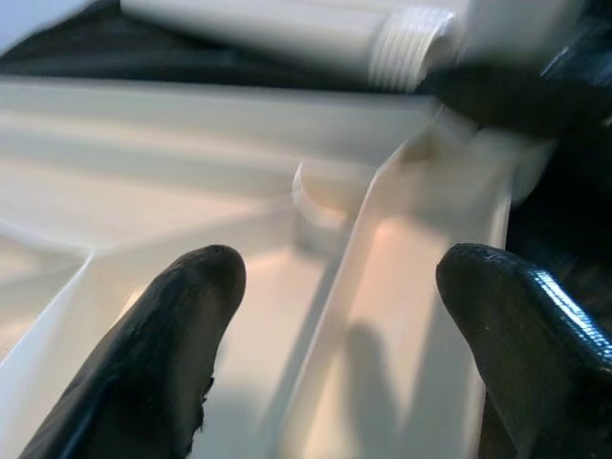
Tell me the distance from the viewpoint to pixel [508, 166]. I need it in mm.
160 mm.
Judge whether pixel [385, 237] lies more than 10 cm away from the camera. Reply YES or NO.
YES.
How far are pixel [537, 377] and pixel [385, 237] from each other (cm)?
9.9 cm.
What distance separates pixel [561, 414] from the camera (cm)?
6.1 cm.
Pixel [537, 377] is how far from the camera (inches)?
2.6 in.
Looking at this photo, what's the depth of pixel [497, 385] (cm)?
7.8 cm.
